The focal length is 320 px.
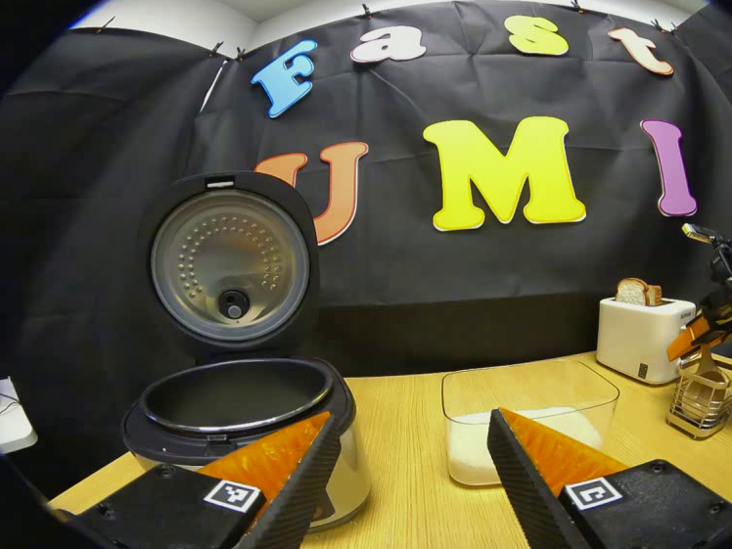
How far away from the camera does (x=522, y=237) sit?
56.6 cm

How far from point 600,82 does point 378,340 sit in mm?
922

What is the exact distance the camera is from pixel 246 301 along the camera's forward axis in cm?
34.5

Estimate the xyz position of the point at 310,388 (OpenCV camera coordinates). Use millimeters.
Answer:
(-60, 129, 294)

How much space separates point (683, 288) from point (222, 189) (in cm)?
88.0

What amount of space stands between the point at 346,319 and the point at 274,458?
565mm

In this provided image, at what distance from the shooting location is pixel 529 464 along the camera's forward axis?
76 millimetres

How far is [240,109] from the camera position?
0.807 m

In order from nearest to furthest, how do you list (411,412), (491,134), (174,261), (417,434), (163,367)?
(174,261) → (417,434) → (411,412) → (491,134) → (163,367)

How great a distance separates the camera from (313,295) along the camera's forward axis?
0.365 metres

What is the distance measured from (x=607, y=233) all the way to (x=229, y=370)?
71.8cm

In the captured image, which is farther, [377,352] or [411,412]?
[377,352]

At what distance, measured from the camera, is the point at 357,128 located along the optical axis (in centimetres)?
69.3

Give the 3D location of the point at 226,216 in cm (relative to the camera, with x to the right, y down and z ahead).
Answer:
(-15.6, -7.2, 31.5)

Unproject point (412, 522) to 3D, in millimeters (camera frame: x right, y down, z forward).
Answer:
(28, 256, 195)

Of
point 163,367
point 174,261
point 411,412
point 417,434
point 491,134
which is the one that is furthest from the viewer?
point 163,367

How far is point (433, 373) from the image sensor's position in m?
0.636

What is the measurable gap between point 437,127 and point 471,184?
0.175 m

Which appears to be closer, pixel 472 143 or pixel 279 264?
pixel 279 264

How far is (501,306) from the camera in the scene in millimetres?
579

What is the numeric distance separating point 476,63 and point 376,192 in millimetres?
485

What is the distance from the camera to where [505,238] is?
577mm

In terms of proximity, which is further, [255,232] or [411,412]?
[411,412]
